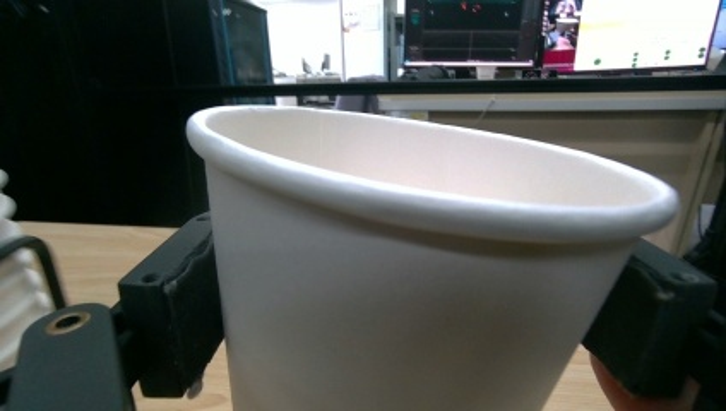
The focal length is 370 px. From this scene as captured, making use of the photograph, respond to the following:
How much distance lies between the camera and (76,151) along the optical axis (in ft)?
4.074

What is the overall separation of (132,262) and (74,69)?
3.598ft

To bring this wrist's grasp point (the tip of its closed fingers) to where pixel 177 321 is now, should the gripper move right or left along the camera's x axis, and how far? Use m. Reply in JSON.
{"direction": "left", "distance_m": 0.040}

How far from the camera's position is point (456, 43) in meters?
1.678

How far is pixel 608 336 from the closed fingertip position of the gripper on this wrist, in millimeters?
59

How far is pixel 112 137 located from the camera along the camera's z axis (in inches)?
52.87

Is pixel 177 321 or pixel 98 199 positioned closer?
pixel 177 321

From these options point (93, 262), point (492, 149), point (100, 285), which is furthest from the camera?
point (93, 262)

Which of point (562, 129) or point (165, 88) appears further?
point (562, 129)

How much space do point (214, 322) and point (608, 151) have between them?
1690 millimetres

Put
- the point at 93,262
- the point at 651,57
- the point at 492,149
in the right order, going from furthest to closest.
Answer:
the point at 651,57
the point at 93,262
the point at 492,149

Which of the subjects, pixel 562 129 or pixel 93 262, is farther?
pixel 562 129

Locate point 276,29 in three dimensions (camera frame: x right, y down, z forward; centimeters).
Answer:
(-96.3, -197.8, 418.7)

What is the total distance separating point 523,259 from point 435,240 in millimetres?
11

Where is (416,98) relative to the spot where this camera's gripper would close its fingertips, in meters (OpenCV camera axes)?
(0.205, -0.421, 1.335)

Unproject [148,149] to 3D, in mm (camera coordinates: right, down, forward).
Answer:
(-796, -206, 1378)

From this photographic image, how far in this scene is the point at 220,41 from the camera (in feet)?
4.561

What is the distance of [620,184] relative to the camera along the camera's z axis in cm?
7.5

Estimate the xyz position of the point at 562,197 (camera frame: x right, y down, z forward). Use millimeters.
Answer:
(50, -2, 93)

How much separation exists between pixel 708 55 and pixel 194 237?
6.997 feet

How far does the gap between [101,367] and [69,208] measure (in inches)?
62.83

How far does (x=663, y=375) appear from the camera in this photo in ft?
0.219

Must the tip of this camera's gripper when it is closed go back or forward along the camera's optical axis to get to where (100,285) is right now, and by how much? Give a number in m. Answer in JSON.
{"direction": "forward", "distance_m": 0.258}

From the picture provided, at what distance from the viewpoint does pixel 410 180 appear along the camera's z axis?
5.00 inches

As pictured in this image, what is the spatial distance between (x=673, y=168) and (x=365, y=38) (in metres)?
3.836

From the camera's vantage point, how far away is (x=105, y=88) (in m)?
1.271

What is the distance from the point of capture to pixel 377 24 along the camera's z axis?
4.506m
